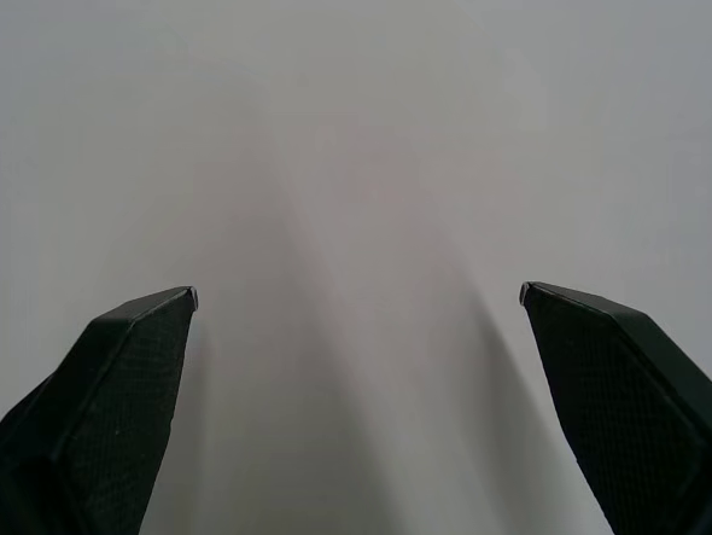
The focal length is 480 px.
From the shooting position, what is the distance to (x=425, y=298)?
0.121 m

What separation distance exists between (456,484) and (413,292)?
0.147 ft

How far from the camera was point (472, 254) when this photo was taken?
0.413 ft

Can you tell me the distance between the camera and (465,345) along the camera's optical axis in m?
0.116

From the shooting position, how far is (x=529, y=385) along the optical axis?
111 millimetres

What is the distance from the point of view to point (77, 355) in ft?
0.214

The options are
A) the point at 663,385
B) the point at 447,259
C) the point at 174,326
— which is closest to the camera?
the point at 663,385

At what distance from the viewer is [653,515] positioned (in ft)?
0.205

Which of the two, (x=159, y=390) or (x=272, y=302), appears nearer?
(x=159, y=390)

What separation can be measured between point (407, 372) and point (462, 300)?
0.077 ft

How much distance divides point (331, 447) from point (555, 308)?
0.056 meters

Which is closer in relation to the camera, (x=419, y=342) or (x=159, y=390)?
(x=159, y=390)

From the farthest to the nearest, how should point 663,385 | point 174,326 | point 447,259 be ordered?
point 447,259
point 174,326
point 663,385

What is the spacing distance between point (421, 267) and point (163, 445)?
73 millimetres

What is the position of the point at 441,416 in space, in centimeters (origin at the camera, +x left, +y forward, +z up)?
(-1.9, 10.8, -3.4)

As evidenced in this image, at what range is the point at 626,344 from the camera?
0.223 feet

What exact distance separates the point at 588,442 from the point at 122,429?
71 mm

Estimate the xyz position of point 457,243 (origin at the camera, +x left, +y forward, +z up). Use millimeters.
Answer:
(-27, 127, 6)

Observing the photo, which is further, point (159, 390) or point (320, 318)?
point (320, 318)

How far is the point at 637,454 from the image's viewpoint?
65mm

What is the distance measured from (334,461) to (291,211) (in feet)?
0.213

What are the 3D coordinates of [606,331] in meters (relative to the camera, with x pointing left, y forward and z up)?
(-0.037, 0.072, -0.010)

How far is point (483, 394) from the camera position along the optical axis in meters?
0.110
